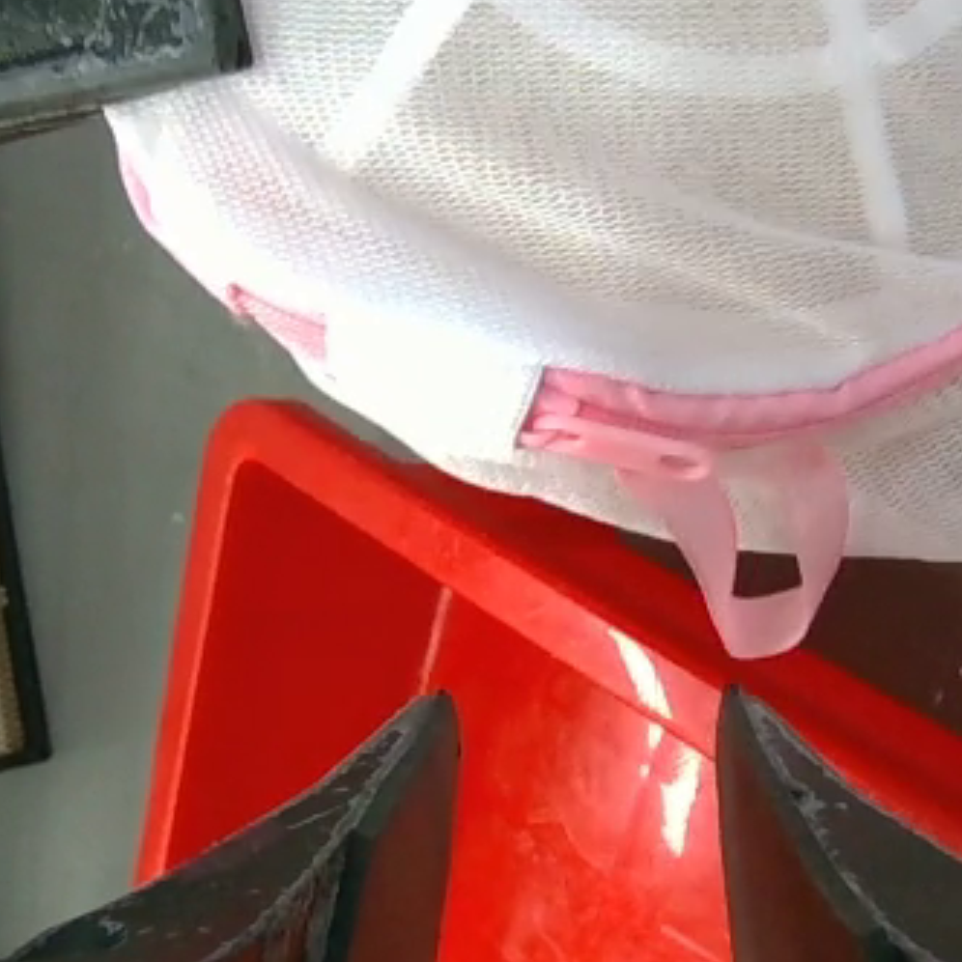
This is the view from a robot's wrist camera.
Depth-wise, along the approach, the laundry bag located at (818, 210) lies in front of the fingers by 0.04 m.
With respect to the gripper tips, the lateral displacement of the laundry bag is 0.03 m to the right.
